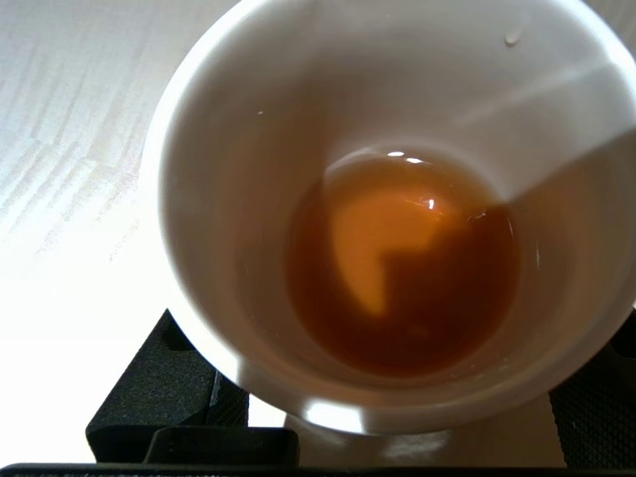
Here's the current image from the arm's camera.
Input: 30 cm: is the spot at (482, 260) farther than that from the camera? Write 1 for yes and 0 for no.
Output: 0
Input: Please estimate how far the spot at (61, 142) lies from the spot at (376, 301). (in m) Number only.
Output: 0.154
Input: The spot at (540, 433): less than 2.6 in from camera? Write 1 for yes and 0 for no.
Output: 0
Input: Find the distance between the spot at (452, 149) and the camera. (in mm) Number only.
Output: 115
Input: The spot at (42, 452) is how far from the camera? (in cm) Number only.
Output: 16.8
